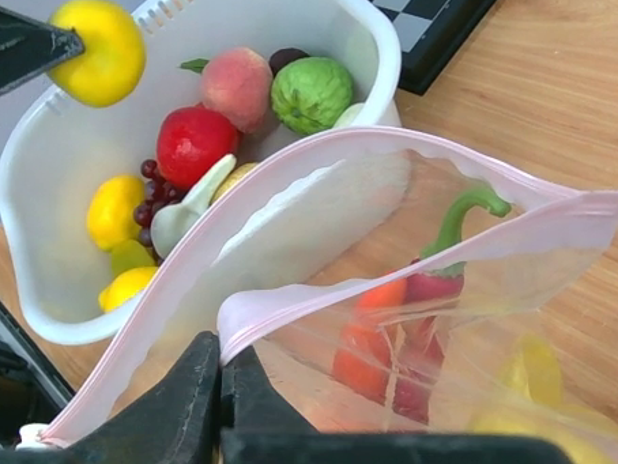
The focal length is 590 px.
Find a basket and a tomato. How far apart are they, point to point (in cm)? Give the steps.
Basket: at (267, 3), depth ≈ 53.8 cm
Tomato: at (199, 138), depth ≈ 51.9 cm
Gap in the image plane ≈ 14.4 cm
Depth gap = 53.8 − 51.9 = 1.9 cm
Straight-line distance = √(gap in the image plane² + depth gap²) = √(14.4² + 1.9²) = 14.5 cm
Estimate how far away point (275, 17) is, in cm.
54.8
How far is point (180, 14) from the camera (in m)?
0.536
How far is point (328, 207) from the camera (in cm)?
43.4
